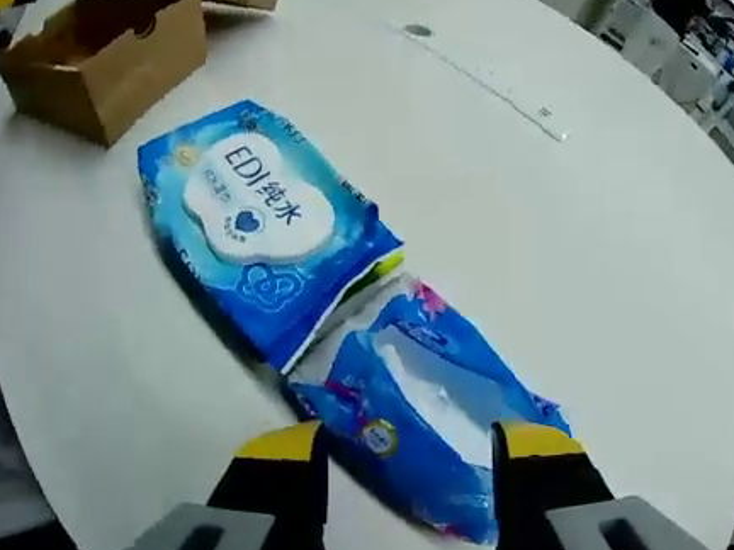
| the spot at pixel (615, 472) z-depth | 18.7 centimetres |
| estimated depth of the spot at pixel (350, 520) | 16.7 centimetres |
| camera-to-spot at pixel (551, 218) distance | 28.5 centimetres |
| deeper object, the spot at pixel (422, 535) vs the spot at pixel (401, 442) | the spot at pixel (422, 535) |
